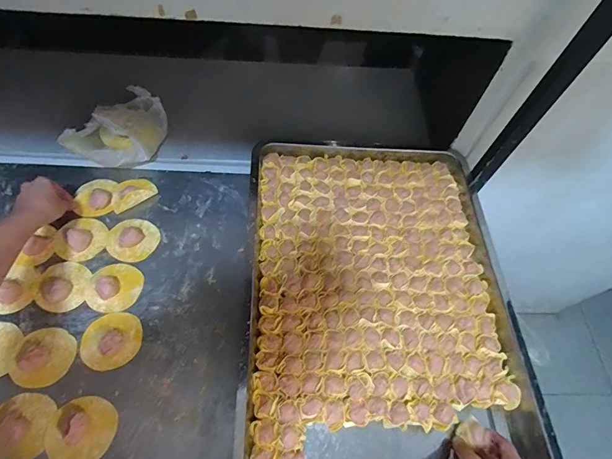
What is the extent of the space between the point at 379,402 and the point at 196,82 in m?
0.664

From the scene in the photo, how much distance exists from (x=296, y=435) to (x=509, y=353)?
1.055 ft

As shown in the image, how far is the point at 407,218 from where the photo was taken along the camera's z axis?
25.08 inches

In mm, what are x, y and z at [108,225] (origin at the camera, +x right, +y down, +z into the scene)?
(-334, -7, 612)

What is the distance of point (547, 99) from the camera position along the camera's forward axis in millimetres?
534

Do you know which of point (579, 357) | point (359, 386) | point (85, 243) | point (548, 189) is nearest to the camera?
point (359, 386)

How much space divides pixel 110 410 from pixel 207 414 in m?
0.125

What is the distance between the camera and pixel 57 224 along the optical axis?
0.586 meters

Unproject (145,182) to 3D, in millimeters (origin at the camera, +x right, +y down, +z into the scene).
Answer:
(-285, -84, 644)

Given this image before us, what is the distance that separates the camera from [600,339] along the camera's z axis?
1440mm

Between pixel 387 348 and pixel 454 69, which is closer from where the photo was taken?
pixel 387 348

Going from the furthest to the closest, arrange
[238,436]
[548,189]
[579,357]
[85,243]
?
1. [579,357]
2. [548,189]
3. [85,243]
4. [238,436]

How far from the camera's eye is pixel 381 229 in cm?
62.3

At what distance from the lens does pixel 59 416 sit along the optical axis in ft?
1.501

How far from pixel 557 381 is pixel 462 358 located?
1.078 m

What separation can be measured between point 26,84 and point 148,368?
0.757 m

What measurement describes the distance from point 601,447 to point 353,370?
1249mm

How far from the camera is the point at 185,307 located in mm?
549

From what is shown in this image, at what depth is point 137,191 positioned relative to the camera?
616 millimetres

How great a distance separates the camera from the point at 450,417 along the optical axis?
48.3cm

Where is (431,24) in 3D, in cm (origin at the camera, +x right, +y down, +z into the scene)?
(16.4, -27.1, 50.5)

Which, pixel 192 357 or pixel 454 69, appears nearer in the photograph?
pixel 192 357

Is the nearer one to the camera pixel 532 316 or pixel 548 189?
pixel 548 189
